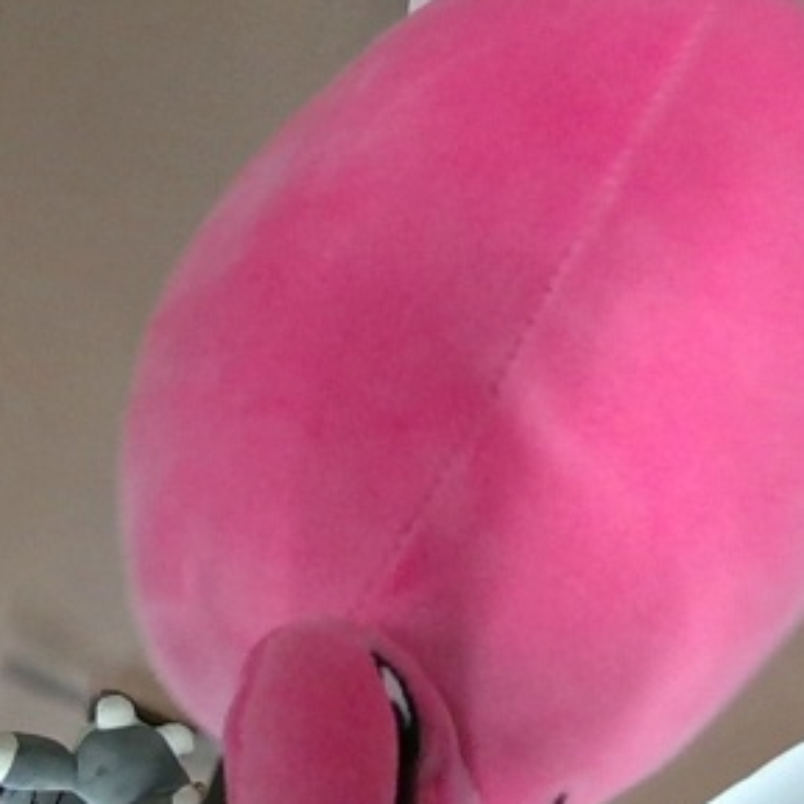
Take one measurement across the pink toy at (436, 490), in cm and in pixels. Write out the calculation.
Physical span ~ 13.4 cm
Opposite edges: (187, 255), (695, 734)
Span in pixels = sqrt((695 - 187)**2 + (734 - 255)**2) = 698 px
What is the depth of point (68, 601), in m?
1.014
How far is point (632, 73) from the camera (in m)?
0.198
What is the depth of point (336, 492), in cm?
17.7
